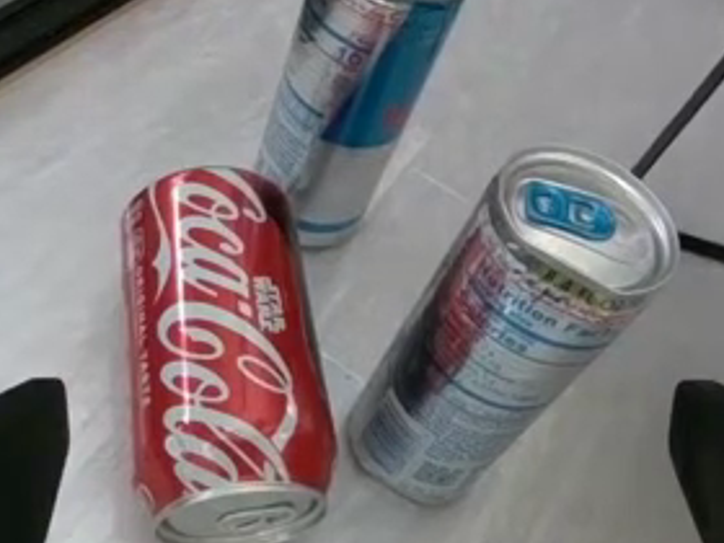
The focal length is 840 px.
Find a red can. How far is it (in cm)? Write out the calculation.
Pixel: (231, 409)
Edges: (131, 365), (317, 354)
Apparent size = sqrt((317 - 131)^2 + (365 - 354)^2) = 186 px
True size ≈ 5.8 cm
Distance from the camera = focal length * true size / apparent size = 840 * 5.8 / 186 = 26.2 cm
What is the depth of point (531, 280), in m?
0.213
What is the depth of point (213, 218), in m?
0.281
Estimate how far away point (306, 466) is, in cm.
24.3
